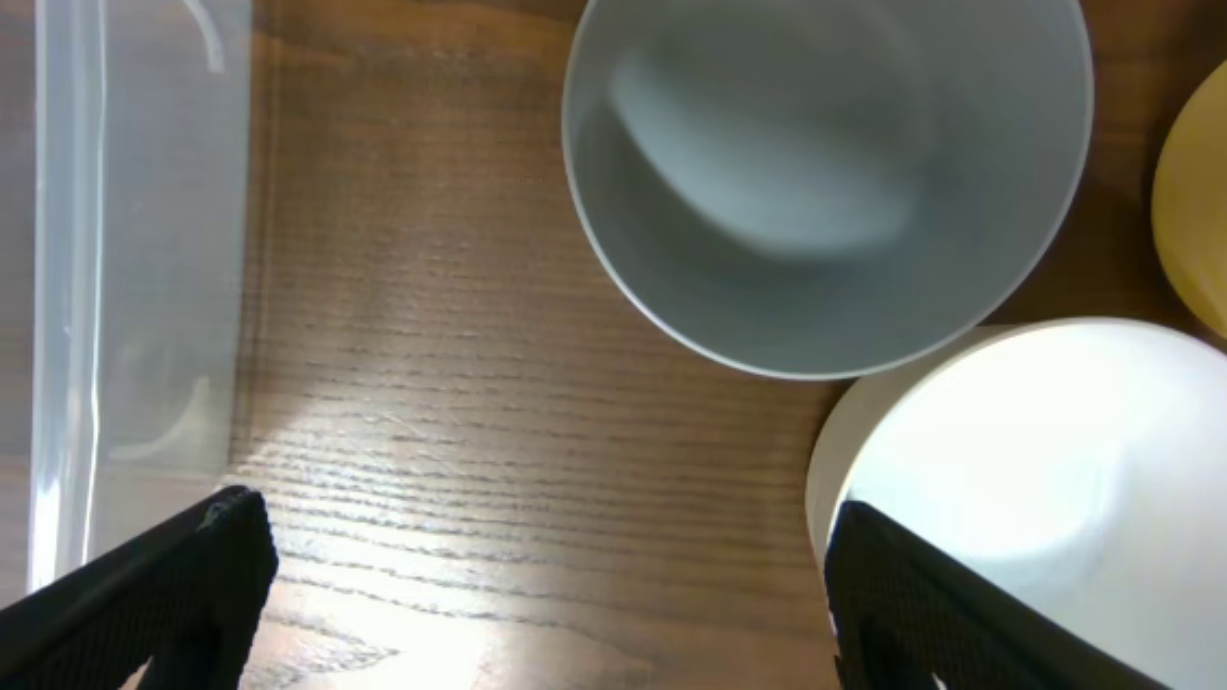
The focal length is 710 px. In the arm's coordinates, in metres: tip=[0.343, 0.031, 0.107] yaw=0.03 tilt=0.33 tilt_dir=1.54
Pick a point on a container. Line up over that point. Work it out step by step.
Container: at (51, 18)
Where the gripper would land: (533, 371)
Gap right in the image ≈ -0.138 m
Gap up in the image ≈ 0.102 m
Image right, in the arm's axes = (cos(yaw), sin(yaw)) = (cos(0.03), sin(0.03)) = (1.000, 0.030)
Image up, in the arm's axes = (-sin(yaw), cos(yaw)) = (-0.030, 1.000)
Move = gap right × image right + gap up × image up = -0.138 × (1.000, 0.030) + 0.102 × (-0.030, 1.000) = (-0.141, 0.098) m
Target = tip + move = (0.343, 0.031) + (-0.141, 0.098) = (0.202, 0.129) m
Length of the move = √((-0.141)² + 0.098²) = 0.172 m
Lined up before the move (within 0.02 m)? 0.172 ≥ 0.02, so no
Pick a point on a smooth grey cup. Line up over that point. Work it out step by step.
Smooth grey cup: at (829, 112)
Where the gripper would land: (533, 371)
Gap right in the image ≈ 0.085 m
Gap up in the image ≈ 0.076 m
Image right, in the arm's axes = (cos(yaw), sin(yaw)) = (cos(0.03), sin(0.03)) = (1.000, 0.030)
Image up, in the arm's axes = (-sin(yaw), cos(yaw)) = (-0.030, 1.000)
Move = gap right × image right + gap up × image up = 0.085 × (1.000, 0.030) + 0.076 × (-0.030, 1.000) = (0.083, 0.079) m
Target = tip + move = (0.343, 0.031) + (0.083, 0.079) = (0.426, 0.110) m
Length of the move = √(0.083² + 0.079²) = 0.115 m
Lined up before the move (within 0.02 m)? 0.115 ≥ 0.02, so no
